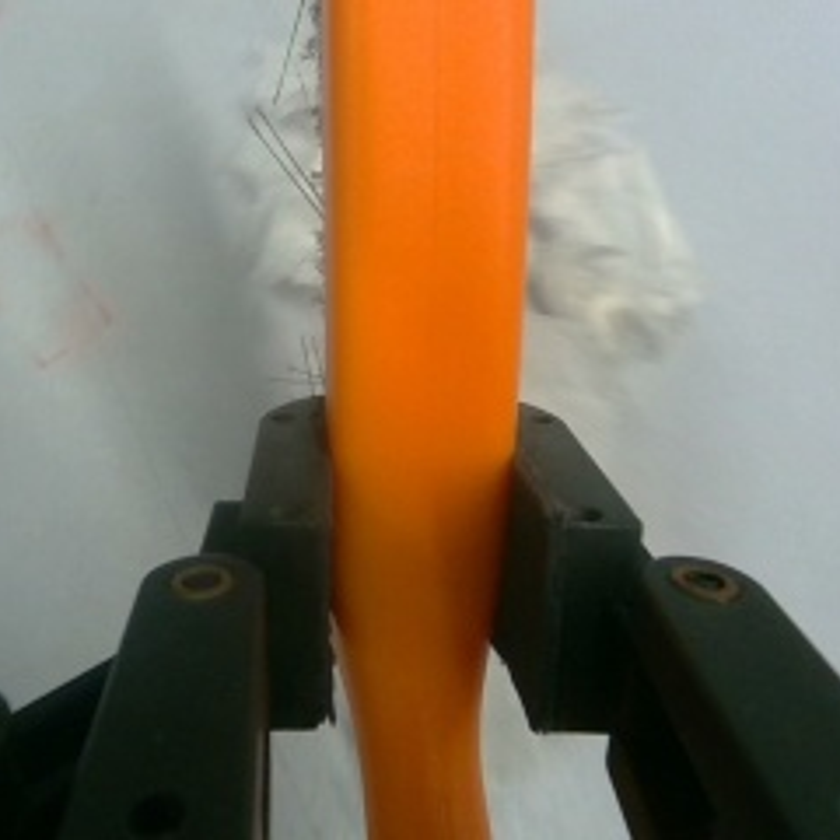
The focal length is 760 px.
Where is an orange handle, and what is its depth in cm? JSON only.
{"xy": [425, 57], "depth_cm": 7.7}
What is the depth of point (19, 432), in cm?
20.4
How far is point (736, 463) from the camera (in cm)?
21.6
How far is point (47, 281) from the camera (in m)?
0.216
